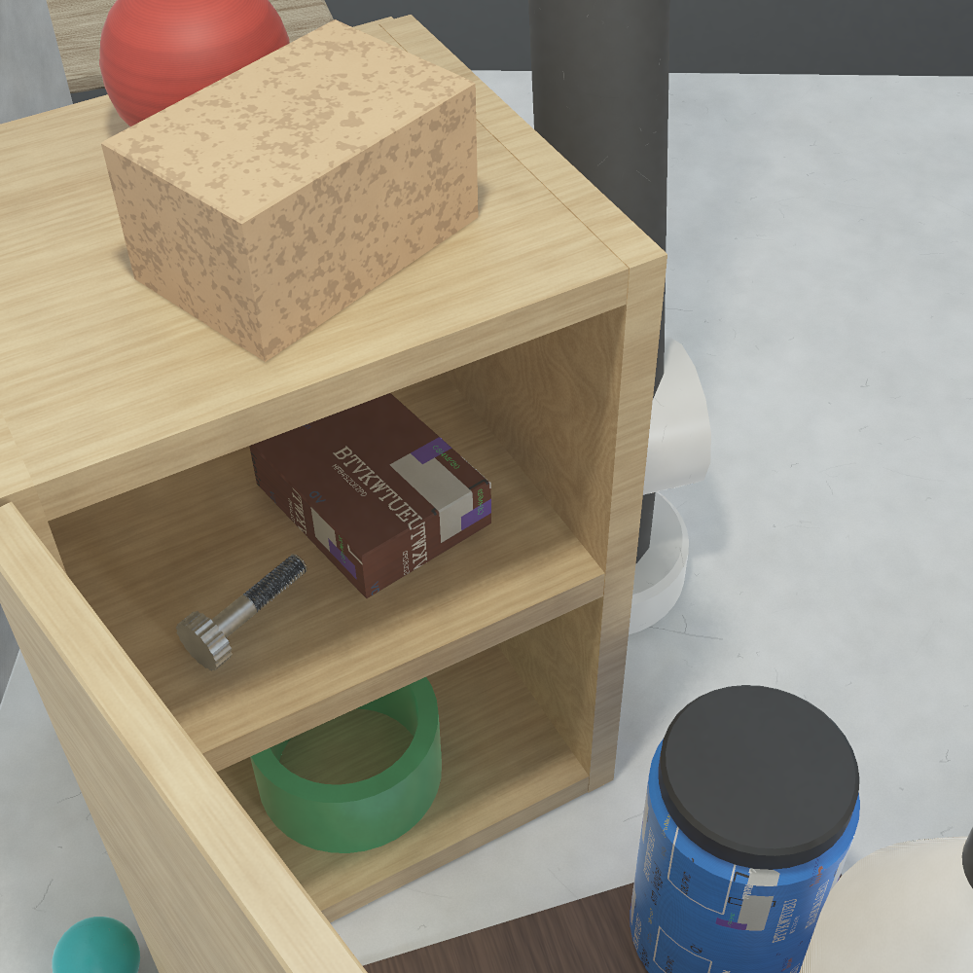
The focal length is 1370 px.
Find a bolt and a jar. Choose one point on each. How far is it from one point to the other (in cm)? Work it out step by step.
Bolt: pixel (216, 631), depth ~ 54.5 cm
Jar: pixel (741, 833), depth ~ 53.8 cm
Offset across the image ~ 22.2 cm
Depth offset = 54.5 - 53.8 = 0.7 cm
Total distance = sqrt(offset across the image**2 + depth offset**2) = sqrt(22.2**2 + 0.7**2) = 22.2 cm
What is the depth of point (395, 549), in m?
0.57
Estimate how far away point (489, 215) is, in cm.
49.5
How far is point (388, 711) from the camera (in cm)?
73.3
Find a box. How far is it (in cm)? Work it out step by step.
Pixel: (374, 490)
Edges: (311, 540), (428, 428)
Size in the image = sqrt((428 - 311)**2 + (540 - 428)**2) = 162 px
True size ~ 7.2 cm
Distance from the camera = focal length * true size / size in the image = 1370 * 7.2 / 162 = 60.9 cm
